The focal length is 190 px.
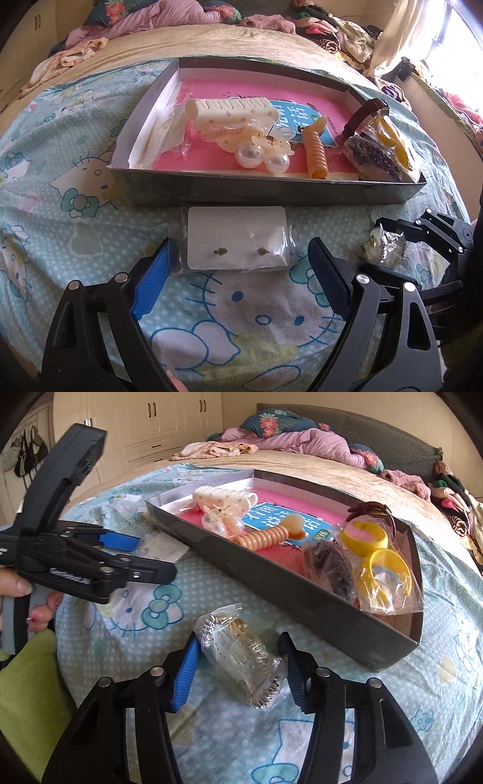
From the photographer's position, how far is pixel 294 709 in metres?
0.09

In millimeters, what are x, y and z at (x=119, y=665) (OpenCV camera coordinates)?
(-86, 54, 104)

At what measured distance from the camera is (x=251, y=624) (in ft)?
0.42

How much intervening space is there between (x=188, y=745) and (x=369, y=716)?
92mm

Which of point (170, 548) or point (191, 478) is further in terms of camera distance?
point (191, 478)

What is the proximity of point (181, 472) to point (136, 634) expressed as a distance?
0.55 metres

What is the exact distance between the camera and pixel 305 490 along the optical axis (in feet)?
0.88

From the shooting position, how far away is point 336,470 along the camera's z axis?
0.62m

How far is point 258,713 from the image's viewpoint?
0.291 feet

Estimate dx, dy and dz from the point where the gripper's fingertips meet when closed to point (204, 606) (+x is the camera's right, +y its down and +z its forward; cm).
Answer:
(-2.8, -2.4, 1.0)

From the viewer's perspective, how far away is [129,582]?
0.16 meters

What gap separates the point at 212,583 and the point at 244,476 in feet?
0.86

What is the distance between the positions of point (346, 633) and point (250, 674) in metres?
0.06

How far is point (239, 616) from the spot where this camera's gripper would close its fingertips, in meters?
0.02

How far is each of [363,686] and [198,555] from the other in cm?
16.4

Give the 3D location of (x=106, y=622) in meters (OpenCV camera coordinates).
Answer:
(-0.113, 0.028, 0.126)

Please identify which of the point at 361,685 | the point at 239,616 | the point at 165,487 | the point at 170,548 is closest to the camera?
the point at 361,685

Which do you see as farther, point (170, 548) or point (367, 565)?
point (170, 548)

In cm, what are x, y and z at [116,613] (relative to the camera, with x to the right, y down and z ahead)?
(-10.8, 2.1, 13.5)

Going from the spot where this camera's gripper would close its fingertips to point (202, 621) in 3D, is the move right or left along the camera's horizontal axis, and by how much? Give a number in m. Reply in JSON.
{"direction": "left", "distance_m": 0.024}

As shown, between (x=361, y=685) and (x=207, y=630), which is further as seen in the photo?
(x=207, y=630)

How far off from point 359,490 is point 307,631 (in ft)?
1.74

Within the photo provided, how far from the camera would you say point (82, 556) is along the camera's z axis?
7.8 centimetres

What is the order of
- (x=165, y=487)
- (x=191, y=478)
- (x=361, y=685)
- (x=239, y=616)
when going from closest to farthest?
(x=361, y=685)
(x=239, y=616)
(x=165, y=487)
(x=191, y=478)

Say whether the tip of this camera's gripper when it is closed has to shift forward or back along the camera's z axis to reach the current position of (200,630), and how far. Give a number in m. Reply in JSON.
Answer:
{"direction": "back", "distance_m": 0.021}

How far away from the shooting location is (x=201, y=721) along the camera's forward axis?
84 mm

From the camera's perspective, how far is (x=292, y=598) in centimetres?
11.5
